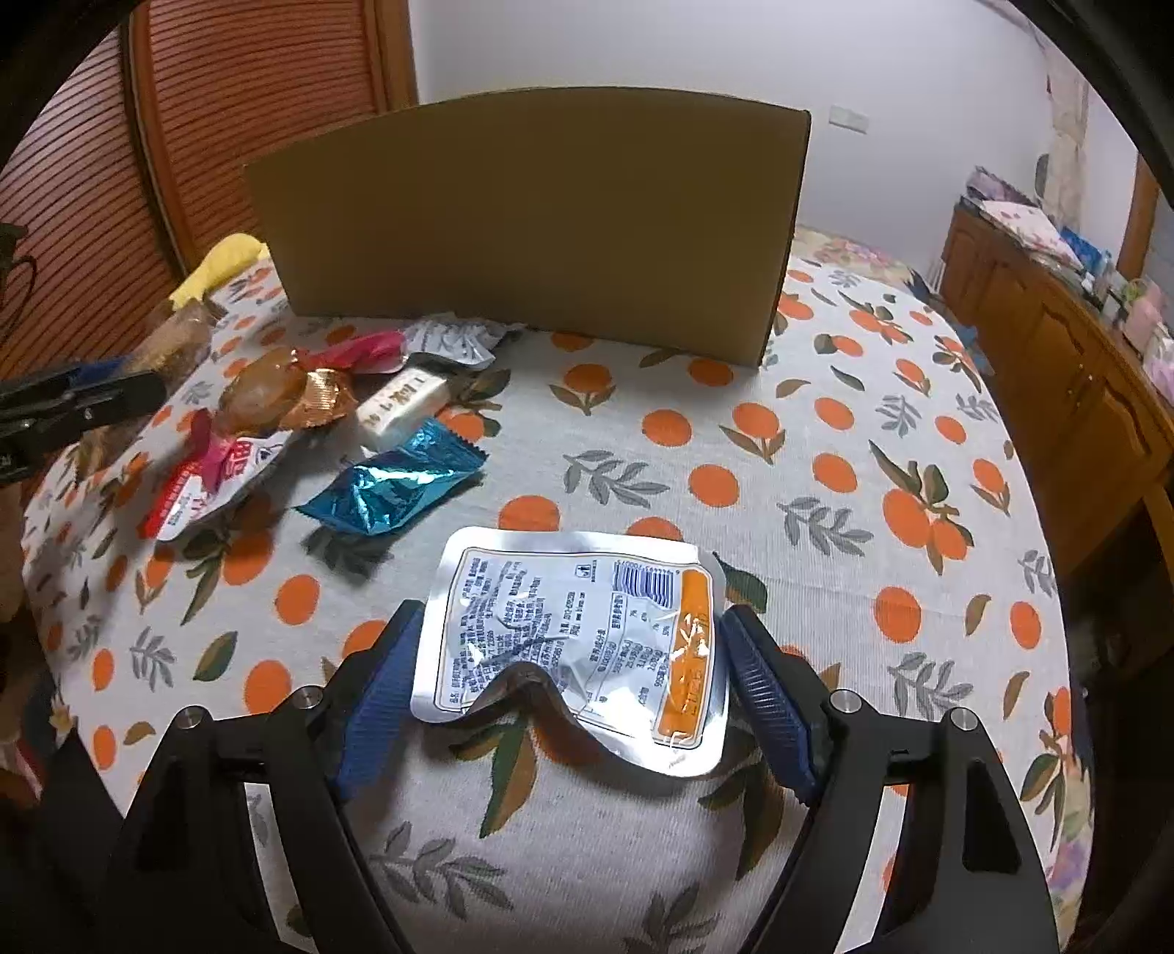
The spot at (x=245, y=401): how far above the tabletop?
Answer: 1.2 in
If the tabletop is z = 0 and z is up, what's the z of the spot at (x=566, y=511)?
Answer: 0.0 in
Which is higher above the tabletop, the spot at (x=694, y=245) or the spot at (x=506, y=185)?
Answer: The spot at (x=506, y=185)
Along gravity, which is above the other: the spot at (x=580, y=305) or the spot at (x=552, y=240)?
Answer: The spot at (x=552, y=240)
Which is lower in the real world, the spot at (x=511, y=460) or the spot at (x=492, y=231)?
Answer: The spot at (x=511, y=460)
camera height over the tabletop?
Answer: 4.8 in
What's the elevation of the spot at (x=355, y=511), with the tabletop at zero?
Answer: 0.7 in
